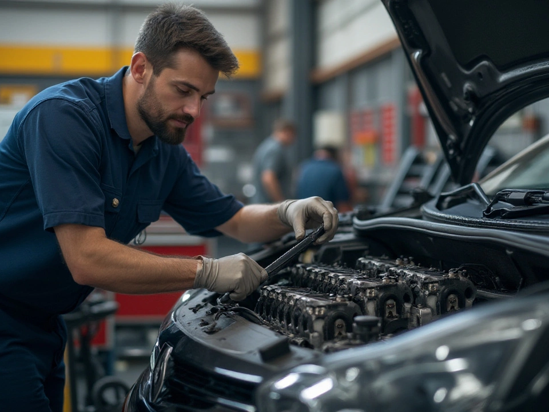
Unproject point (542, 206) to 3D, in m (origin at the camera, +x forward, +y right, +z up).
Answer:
(1.40, 0.63, 0.00)

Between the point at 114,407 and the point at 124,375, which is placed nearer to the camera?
the point at 114,407

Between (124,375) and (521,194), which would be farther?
(124,375)

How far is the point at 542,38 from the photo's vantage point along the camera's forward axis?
1654 mm

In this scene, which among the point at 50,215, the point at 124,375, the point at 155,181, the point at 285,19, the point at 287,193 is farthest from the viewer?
the point at 285,19

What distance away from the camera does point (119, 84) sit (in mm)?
1754

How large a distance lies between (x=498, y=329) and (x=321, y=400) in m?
0.28

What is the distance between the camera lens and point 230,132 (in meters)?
11.9

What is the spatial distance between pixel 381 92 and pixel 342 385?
6.58 meters

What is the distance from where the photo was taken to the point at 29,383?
5.24 ft

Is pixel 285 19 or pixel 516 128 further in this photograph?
pixel 285 19

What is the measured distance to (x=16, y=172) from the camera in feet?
5.25

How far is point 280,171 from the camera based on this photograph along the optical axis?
5718 millimetres

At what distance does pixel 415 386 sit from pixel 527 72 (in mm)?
1261

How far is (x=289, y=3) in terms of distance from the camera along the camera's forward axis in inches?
371

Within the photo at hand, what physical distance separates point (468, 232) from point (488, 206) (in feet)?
0.50

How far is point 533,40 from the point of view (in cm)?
168

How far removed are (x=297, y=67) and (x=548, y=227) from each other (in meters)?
8.38

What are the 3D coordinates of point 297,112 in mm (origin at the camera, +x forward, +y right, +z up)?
(9379, 365, 1471)

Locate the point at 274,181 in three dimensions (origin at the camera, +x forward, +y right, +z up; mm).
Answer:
(5618, 3, 234)

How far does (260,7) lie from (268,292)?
11.5 metres

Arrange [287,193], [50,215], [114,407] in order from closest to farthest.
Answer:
[50,215] < [114,407] < [287,193]

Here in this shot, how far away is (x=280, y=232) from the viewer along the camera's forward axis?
202 centimetres
